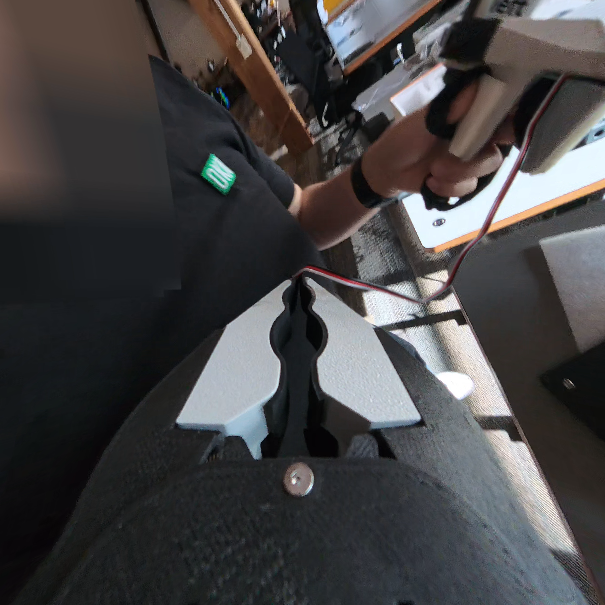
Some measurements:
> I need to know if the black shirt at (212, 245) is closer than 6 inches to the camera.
No
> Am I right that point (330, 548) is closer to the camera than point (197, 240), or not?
Yes
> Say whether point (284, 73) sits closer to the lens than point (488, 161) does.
No
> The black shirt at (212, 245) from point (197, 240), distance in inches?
Roughly 0.5 inches
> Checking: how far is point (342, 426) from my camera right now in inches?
Roughly 2.7 inches
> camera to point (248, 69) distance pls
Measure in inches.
Roughly 95.5 inches
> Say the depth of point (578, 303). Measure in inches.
Roughly 8.3 inches
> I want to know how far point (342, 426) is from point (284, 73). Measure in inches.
Roughly 259.1 inches
